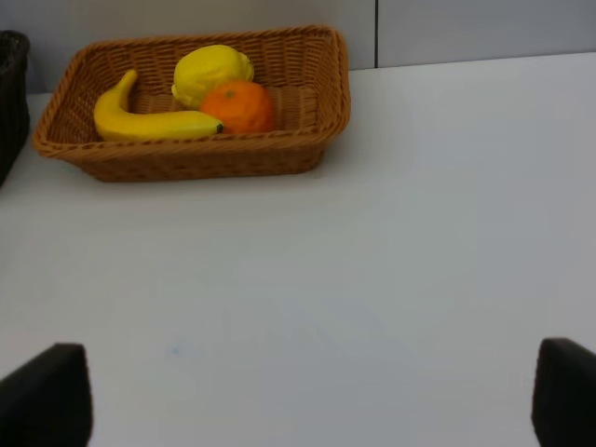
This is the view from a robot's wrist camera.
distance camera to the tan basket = 0.53 m.
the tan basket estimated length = 0.30 m.
